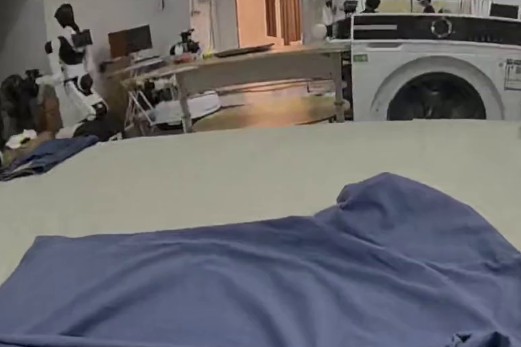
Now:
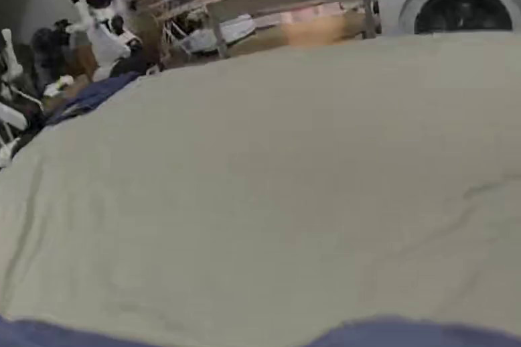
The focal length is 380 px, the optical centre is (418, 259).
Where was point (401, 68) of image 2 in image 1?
[386, 156]
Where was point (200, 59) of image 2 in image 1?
[164, 131]
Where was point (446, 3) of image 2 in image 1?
[417, 90]
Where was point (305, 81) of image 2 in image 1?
[279, 164]
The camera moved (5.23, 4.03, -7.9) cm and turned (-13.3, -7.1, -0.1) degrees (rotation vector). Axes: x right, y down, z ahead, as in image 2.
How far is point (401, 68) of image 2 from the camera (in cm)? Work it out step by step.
Match in image 1: (386, 156)
Lens distortion: too large to triangulate
Estimated depth ≈ 64.9 cm
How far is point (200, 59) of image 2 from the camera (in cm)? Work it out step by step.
Match in image 1: (164, 131)
Lens distortion: too large to triangulate
Estimated depth ≈ 316.0 cm
